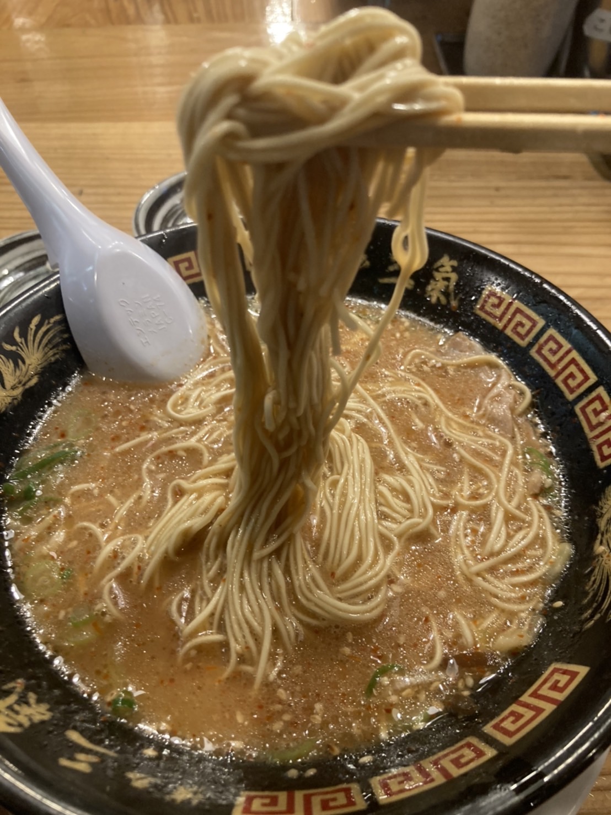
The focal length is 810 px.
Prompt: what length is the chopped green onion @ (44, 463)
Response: 2.3 centimeters

